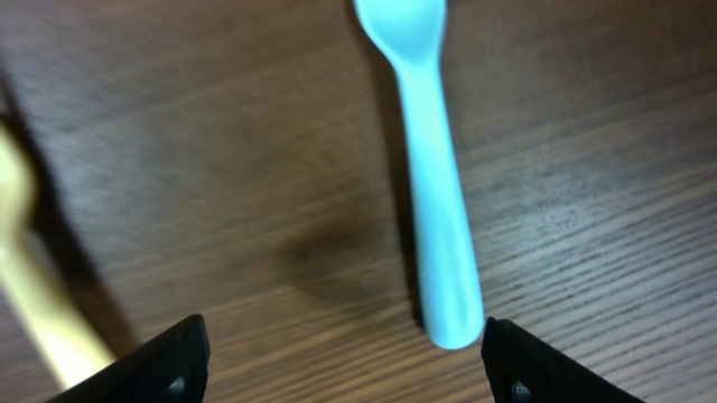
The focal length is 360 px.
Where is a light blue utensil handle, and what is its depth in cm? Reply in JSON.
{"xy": [452, 298], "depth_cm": 13.2}
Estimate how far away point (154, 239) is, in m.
0.120
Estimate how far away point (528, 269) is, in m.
0.141
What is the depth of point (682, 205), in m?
0.142
